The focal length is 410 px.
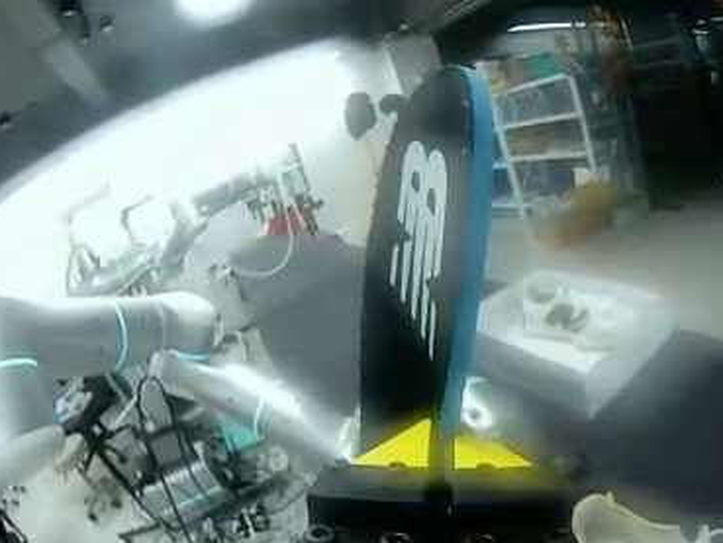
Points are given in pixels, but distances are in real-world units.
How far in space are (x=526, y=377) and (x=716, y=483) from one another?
39.9 centimetres

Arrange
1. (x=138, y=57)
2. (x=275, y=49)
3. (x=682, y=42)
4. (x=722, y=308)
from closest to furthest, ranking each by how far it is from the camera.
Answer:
(x=722, y=308) → (x=682, y=42) → (x=138, y=57) → (x=275, y=49)

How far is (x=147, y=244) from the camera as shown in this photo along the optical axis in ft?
5.601

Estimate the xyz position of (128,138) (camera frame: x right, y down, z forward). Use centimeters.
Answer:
(-258.1, -138.0, 379.5)

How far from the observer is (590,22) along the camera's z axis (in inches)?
115.28

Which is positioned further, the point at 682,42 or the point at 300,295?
the point at 682,42

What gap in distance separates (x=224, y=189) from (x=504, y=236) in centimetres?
322.3

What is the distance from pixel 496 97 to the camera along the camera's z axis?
12.856 feet

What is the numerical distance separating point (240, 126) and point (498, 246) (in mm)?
3058

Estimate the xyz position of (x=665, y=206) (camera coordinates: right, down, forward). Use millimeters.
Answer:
(2809, -628, 3086)

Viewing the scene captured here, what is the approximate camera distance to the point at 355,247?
2383 millimetres

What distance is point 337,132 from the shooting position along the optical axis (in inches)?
185.87

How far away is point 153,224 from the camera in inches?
134.33

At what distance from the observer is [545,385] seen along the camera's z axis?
642 mm

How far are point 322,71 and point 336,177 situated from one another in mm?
1312

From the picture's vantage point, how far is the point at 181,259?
1.604 meters

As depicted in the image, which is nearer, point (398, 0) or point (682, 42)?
point (682, 42)

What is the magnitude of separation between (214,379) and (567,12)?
4510 millimetres

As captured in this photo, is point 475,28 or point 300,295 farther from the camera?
point 475,28

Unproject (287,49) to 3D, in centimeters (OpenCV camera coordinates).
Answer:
(-98.6, -256.3, 434.4)

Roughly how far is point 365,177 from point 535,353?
4461mm

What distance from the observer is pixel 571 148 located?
3.401m

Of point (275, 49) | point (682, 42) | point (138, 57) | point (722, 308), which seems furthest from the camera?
point (275, 49)
